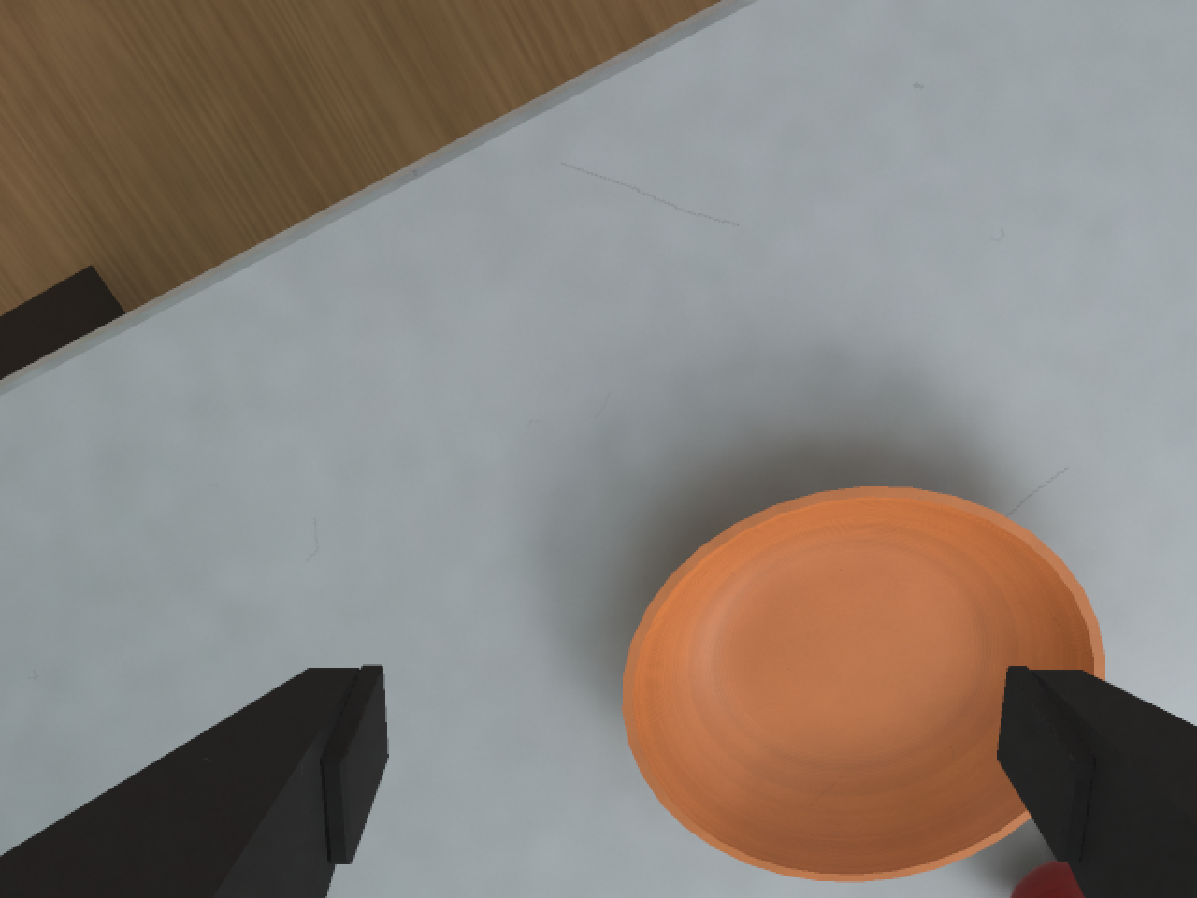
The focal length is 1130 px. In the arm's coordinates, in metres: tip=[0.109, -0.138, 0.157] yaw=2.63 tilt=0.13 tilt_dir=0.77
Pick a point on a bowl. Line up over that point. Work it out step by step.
Bowl: pixel (850, 680)
Going straight down, the gripper lands at: (675, 288)
Offset right in the picture ≈ 0.054 m
Offset up in the picture ≈ -0.117 m
Picture right, in the arm's axes = (cos(yaw), sin(yaw)) = (cos(2.63), sin(2.63)) = (-0.872, 0.490)
Picture up, in the arm's axes = (-sin(yaw), cos(yaw)) = (-0.490, -0.872)
Move = offset right × picture right + offset up × picture up = 0.054 × (-0.872, 0.490) + (-0.117) × (-0.490, -0.872) = (0.010, 0.128) m
Target = tip + move = (0.109, -0.138) + (0.010, 0.128) = (0.119, -0.010) m
Distance to move = √(0.010² + 0.128²) = 0.128 m
Lined up before moving (within 0.02 m)? 0.128 ≥ 0.02, so no
